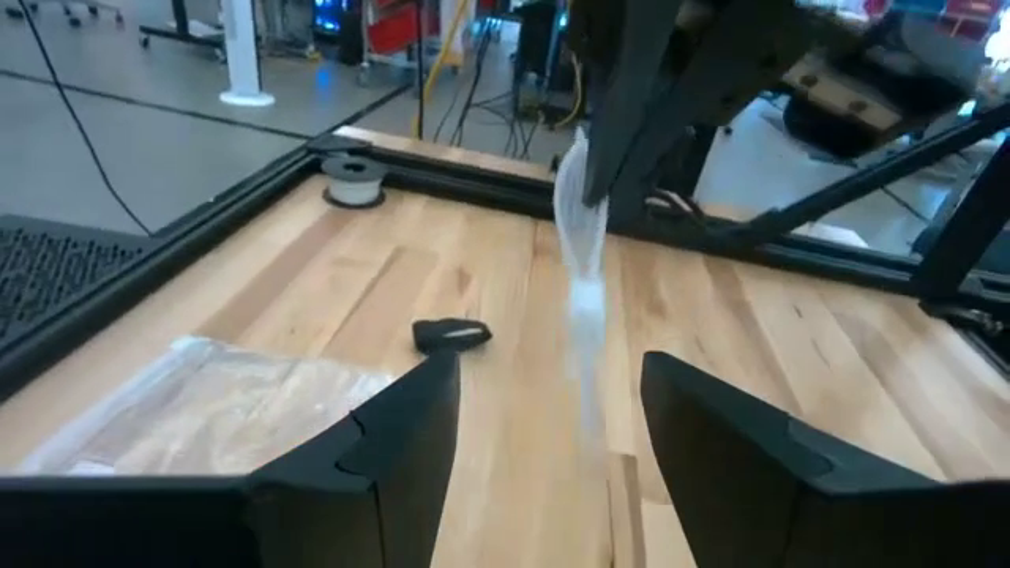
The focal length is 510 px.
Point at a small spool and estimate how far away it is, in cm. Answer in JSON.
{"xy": [355, 174], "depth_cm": 54.7}
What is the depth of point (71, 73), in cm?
307.7
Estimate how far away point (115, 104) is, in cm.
277.9
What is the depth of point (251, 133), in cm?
275.1
